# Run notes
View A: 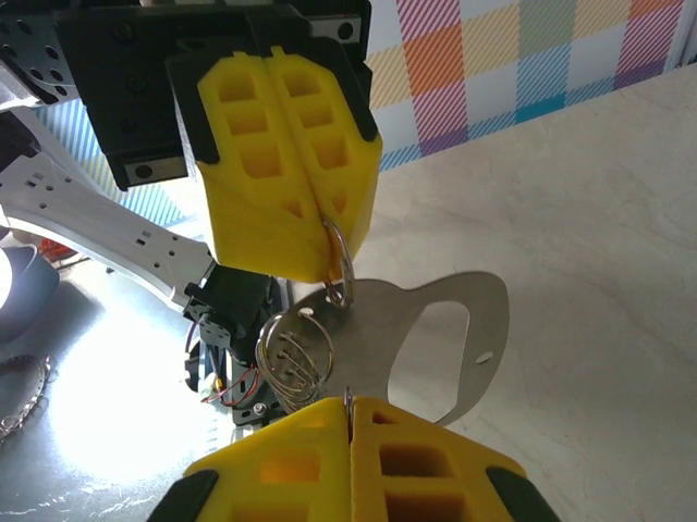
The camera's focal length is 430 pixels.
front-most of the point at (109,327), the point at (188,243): The point at (188,243)
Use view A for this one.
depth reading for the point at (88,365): 600 mm
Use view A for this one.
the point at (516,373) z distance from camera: 435 mm
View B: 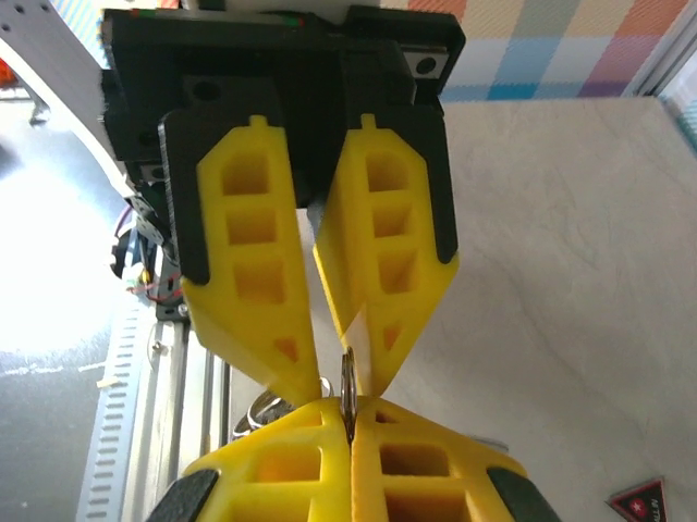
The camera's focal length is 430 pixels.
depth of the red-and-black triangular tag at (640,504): 415 mm
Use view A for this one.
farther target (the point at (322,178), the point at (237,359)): The point at (237,359)
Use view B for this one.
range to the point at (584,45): 701 mm
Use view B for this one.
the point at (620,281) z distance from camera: 547 mm
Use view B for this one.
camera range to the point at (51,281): 519 mm
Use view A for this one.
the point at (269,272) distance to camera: 114 mm
